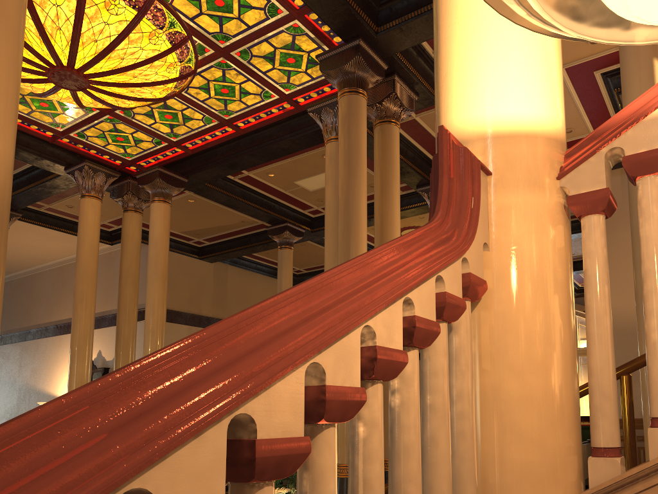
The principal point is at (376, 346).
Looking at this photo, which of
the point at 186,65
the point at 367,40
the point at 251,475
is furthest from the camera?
the point at 186,65

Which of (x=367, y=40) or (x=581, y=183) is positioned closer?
(x=581, y=183)

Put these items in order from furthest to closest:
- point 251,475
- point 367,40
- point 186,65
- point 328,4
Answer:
1. point 186,65
2. point 367,40
3. point 328,4
4. point 251,475

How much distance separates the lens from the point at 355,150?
22.0ft

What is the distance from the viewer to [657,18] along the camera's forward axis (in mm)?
665

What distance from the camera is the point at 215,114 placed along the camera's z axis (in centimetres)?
872

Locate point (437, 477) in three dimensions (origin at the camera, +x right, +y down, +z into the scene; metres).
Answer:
(0.13, 0.26, 1.09)

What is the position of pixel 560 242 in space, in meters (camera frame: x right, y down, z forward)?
(0.45, -0.25, 1.37)

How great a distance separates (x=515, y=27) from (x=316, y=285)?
1.01 m

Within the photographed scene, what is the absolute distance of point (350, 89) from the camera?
22.2 ft

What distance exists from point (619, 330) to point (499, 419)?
10110mm

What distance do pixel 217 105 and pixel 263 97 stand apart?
0.76 meters

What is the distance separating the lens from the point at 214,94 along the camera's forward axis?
8.20m

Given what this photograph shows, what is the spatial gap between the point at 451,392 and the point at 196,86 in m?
8.25

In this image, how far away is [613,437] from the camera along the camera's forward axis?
4.22ft

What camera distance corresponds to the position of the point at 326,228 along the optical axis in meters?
7.84

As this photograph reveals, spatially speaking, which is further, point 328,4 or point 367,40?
point 367,40

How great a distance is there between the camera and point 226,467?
656mm

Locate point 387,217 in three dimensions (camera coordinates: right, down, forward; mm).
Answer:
(162, -1686, 7314)

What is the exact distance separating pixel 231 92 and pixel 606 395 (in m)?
8.30

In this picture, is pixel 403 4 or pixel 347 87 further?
pixel 347 87

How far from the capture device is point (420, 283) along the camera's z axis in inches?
40.0

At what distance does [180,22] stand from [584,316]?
60.0 ft
